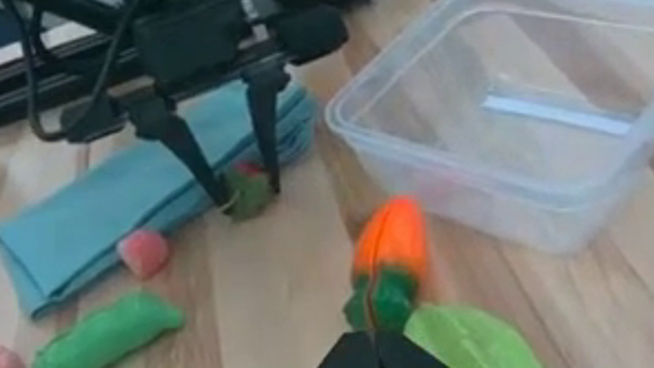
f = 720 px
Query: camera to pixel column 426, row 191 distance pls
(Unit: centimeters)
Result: 41.3
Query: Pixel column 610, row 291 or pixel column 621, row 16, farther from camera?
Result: pixel column 621, row 16
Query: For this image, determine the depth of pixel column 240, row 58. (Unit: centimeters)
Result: 45.1
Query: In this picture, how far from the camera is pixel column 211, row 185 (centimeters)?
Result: 46.2
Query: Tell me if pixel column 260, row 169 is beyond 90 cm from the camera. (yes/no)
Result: no
